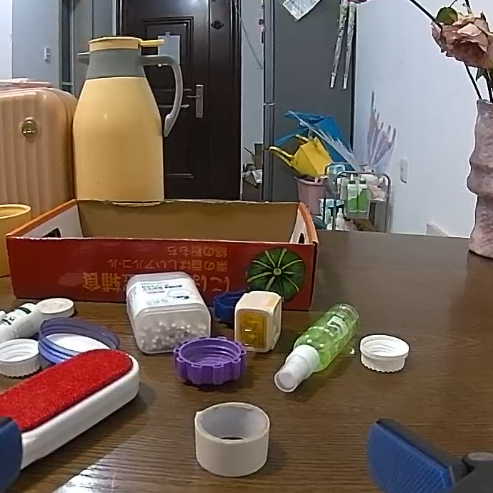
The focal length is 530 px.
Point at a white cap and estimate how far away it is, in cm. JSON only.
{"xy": [304, 360], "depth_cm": 38.2}
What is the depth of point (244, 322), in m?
0.438
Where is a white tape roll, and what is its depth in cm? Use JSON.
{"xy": [221, 447], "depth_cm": 28.7}
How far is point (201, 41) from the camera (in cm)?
441.7
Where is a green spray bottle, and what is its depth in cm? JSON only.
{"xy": [331, 331], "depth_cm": 41.5}
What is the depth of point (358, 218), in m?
2.187
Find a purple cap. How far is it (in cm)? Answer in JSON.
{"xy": [213, 360], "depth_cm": 40.4}
